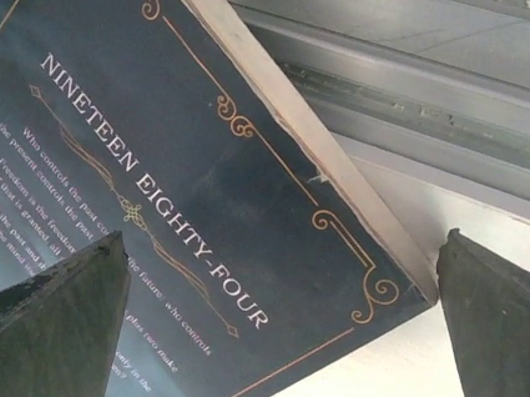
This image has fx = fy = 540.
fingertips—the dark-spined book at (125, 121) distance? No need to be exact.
6 centimeters.
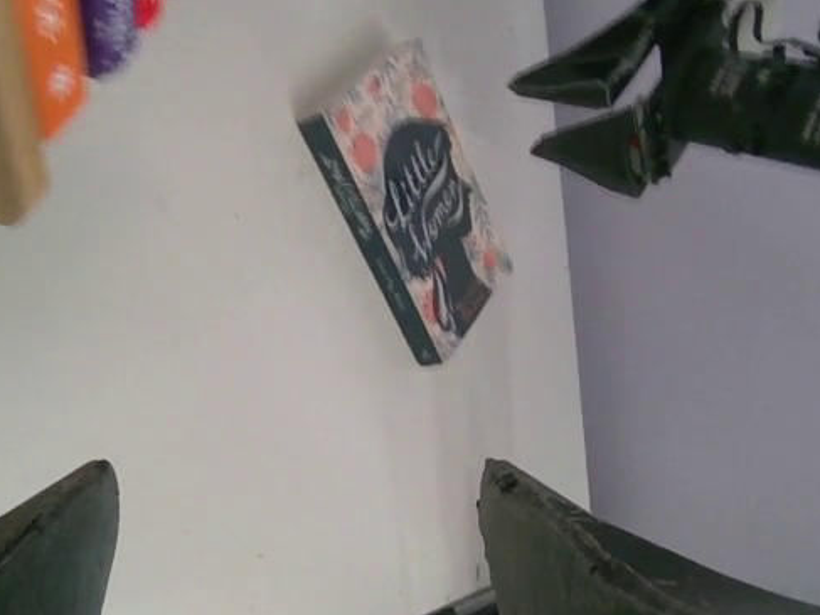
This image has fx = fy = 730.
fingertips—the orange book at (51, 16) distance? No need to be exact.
12 centimeters.
